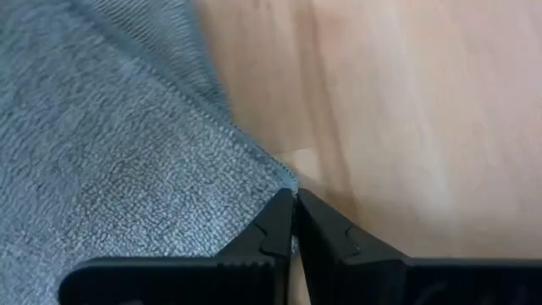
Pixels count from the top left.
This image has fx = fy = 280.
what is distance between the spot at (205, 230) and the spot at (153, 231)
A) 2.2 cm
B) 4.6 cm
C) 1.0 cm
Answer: A
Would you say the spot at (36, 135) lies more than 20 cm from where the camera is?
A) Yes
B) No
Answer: B
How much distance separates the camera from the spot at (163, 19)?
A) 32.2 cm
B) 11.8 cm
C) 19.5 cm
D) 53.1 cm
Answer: B
